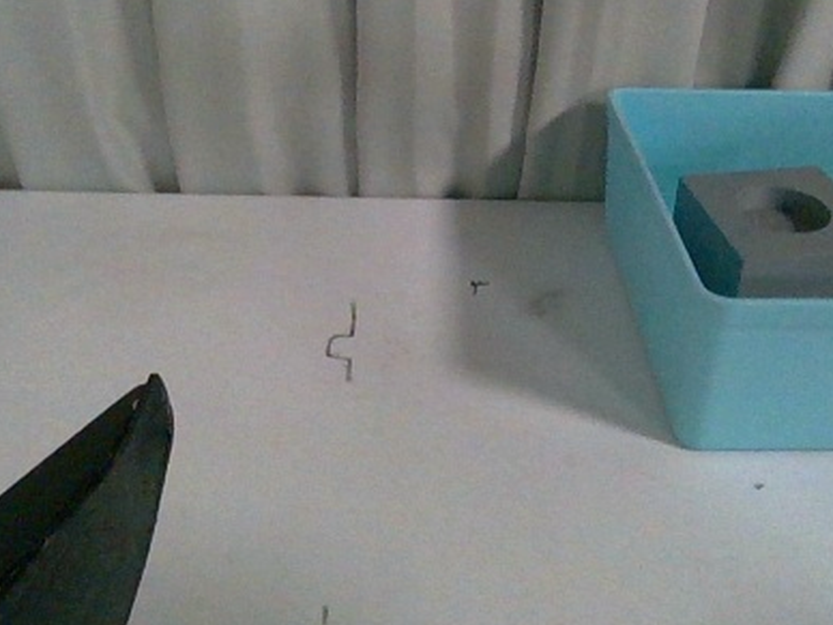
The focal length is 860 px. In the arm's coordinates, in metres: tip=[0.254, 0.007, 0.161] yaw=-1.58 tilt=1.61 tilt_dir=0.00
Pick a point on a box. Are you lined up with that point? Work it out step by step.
Box: at (756, 372)
Where the gripper would land, going straight down: below the image
Gap right in the image ≈ 0.154 m
Gap up in the image ≈ 0.240 m
Image right, in the arm's axes = (cos(yaw), sin(yaw)) = (cos(-1.58), sin(-1.58)) = (-0.009, -1.000)
Image up, in the arm's axes = (-sin(yaw), cos(yaw)) = (1.000, -0.009)
Move = gap right × image right + gap up × image up = 0.154 × (-0.009, -1.000) + 0.240 × (1.000, -0.009) = (0.239, -0.156) m
Goal = tip + move = (0.254, 0.007) + (0.239, -0.156) = (0.493, -0.149) m
Distance to move = √(0.239² + (-0.156)²) = 0.285 m
Lined up (within 0.02 m)? 0.285 ≥ 0.02, so no
